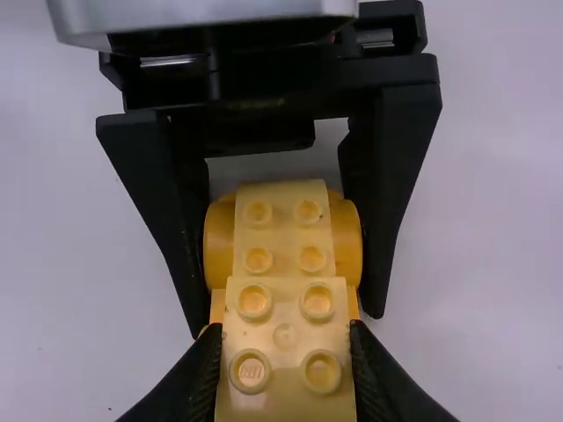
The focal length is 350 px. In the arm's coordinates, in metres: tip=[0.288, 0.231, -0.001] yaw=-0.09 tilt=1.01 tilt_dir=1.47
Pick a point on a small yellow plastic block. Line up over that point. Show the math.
Small yellow plastic block: at (286, 364)
Where the gripper would land: (285, 341)
Offset right in the picture ~ 0.000 m
Offset up in the picture ~ -0.008 m
Picture right, in the arm's axes = (cos(yaw), sin(yaw)) = (cos(-0.09), sin(-0.09)) = (0.996, -0.090)
Picture up, in the arm's axes = (-sin(yaw), cos(yaw)) = (0.090, 0.996)
Move = offset right * picture right + offset up * picture up = 0.000 * (0.996, -0.090) + (-0.008) * (0.090, 0.996) = (-0.001, -0.008) m
Target = tip + move = (0.288, 0.231) + (-0.001, -0.008) = (0.287, 0.223) m
Length of the move = sqrt((-0.001)**2 + (-0.008)**2) = 0.008 m
Lined up already (within 0.02 m)? 0.008 < 0.02, so yes
